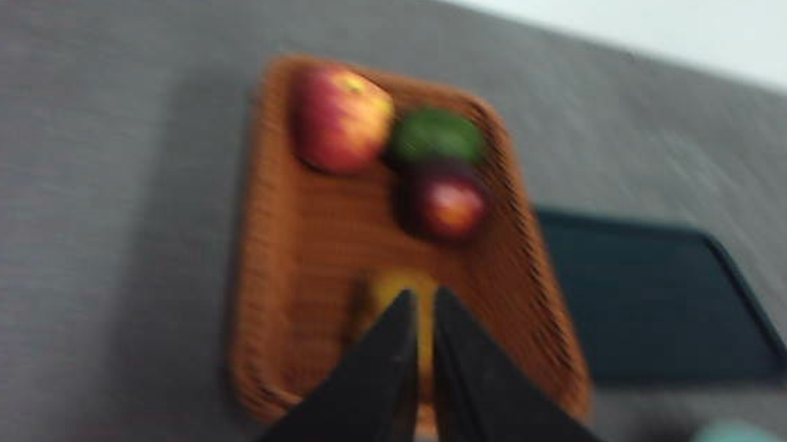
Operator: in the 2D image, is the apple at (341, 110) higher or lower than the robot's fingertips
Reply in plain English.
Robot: In the 2D image, the apple at (341, 110) appears higher than the robot's fingertips.
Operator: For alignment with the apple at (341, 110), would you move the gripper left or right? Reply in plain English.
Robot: Left, that's it.
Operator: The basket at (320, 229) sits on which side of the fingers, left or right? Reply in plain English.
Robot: For the basket, it's left.
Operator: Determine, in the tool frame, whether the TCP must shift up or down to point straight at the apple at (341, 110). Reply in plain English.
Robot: In gripper coordinates, pointing straight at the apple at (341, 110) requires the gripper to move down.
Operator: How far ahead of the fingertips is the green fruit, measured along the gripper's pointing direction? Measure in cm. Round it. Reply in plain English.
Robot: 36 cm along the approach axis.
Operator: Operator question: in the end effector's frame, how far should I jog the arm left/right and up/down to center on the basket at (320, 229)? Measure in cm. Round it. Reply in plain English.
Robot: It's 7 cm left and 13 cm down in the gripper's frame.
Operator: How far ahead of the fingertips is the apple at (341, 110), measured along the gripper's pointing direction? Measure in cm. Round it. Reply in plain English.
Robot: Something like 32 cm.
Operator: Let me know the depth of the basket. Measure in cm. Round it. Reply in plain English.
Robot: Maybe 44 cm.
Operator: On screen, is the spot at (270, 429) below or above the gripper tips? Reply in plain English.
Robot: In the picture, the spot at (270, 429) is below the gripper tips.
